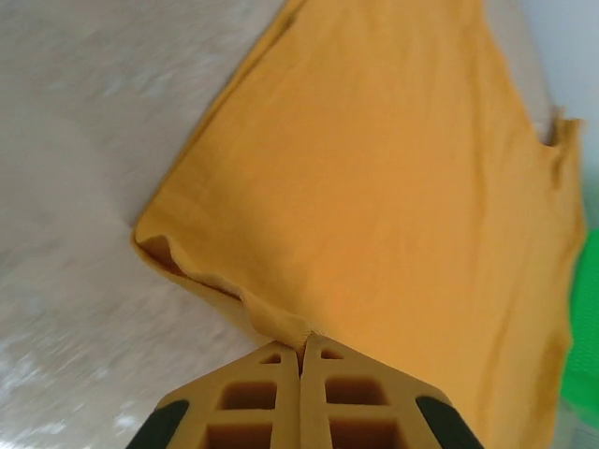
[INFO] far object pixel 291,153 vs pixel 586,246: Pixel 586,246.
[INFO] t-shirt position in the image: 374,168
